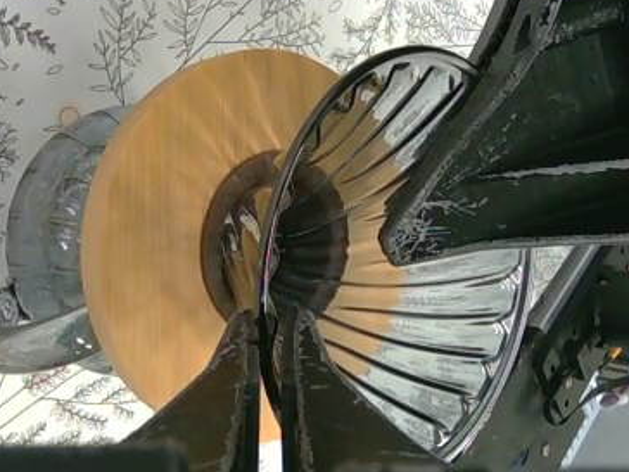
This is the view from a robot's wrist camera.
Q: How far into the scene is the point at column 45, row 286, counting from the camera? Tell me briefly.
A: 254 millimetres or so.
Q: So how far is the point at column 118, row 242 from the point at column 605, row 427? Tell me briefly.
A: Around 566 millimetres, point to point.
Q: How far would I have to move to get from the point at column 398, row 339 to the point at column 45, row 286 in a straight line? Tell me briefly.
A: Just about 136 millimetres.
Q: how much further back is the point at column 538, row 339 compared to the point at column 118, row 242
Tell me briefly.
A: Roughly 352 millimetres.
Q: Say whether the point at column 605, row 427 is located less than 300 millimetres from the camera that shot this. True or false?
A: False.
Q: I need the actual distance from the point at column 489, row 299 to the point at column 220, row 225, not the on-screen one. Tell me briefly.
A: They're about 83 millimetres apart.
